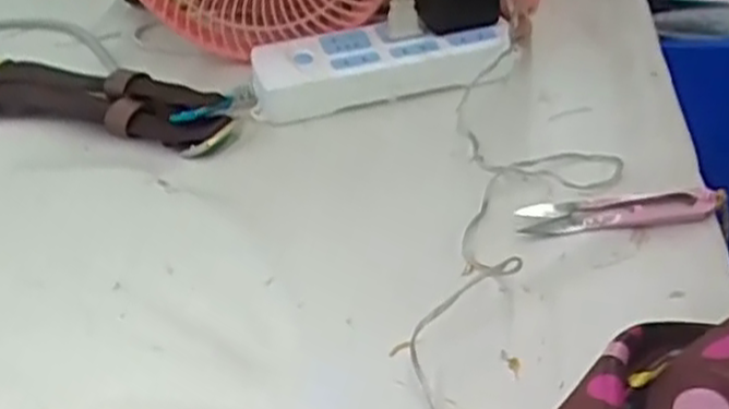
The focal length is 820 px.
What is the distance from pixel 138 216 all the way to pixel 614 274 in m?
0.277

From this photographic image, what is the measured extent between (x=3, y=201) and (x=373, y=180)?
9.48 inches

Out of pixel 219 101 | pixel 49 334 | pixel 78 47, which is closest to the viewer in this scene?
pixel 49 334

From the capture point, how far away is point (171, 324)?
16.31 inches

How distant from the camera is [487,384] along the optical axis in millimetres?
367

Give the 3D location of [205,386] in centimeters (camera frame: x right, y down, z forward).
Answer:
(-7.3, 8.4, 37.5)

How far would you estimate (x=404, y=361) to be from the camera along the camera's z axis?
376mm

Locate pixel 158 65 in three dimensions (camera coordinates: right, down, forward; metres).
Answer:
(-0.172, -0.115, 0.692)

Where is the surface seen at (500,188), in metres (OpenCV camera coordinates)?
(0.079, -0.009, 0.483)

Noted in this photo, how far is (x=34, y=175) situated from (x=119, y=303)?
17.0cm

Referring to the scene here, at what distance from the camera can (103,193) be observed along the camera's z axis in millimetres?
526

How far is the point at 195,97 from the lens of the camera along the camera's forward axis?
595mm

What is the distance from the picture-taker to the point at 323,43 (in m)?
0.628

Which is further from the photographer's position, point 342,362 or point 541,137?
point 541,137

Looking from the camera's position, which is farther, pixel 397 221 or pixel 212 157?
pixel 212 157

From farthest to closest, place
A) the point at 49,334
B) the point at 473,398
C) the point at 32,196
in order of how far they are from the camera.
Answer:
the point at 32,196 > the point at 49,334 > the point at 473,398

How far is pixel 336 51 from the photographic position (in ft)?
2.016

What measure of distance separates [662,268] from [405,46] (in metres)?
0.276

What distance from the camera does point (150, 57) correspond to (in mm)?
703

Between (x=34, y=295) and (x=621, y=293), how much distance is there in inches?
12.11

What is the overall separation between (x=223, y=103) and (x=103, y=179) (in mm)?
105

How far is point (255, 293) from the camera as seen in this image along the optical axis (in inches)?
16.73
